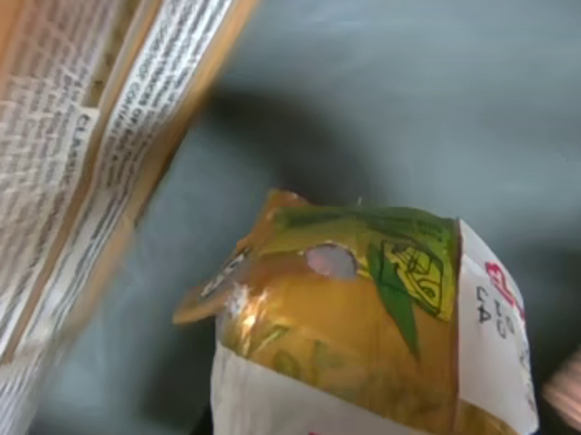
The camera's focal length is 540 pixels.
Can you measure the surface at (58, 144) to the surface at (219, 111)? Tell me briefly.
Somewhere around 41 mm.

Depth of the surface at (219, 111) minus depth of the surface at (58, 144)? Tell me briefly.
Just about 35 mm.

Can you tell me which is farther away, the surface at (38, 33) or the surface at (548, 23)? Tell me briefly.
The surface at (548, 23) is further.

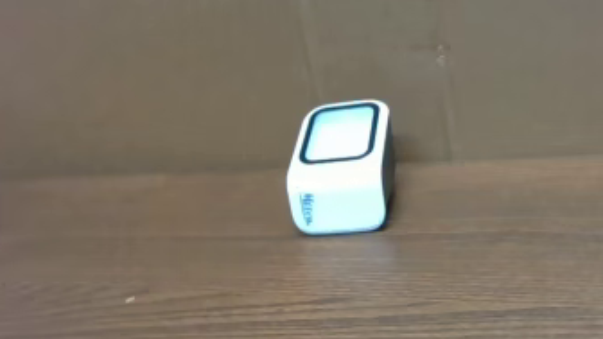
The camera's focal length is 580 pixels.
Can you measure the surface at (113, 314) to the surface at (24, 36)? Tell me briefly.
Somewhere around 506 mm.

Can you tell me which is farther away, the surface at (535, 196) or the surface at (112, 0)? Tell me briefly.
The surface at (112, 0) is further.

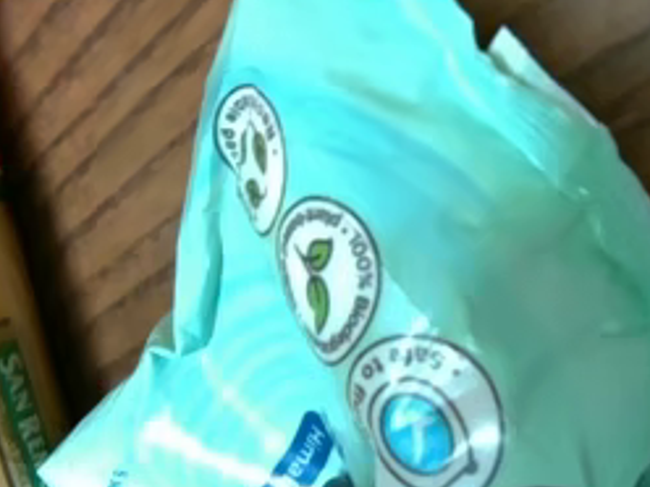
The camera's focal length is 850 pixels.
Can you measure the surface at (622, 61) to the surface at (491, 310)? Tell me briefly.
Somewhere around 45 mm.

Can you tell me which is farther away, the surface at (556, 22) or the surface at (446, 210)? Tell me briefly.
The surface at (556, 22) is further.

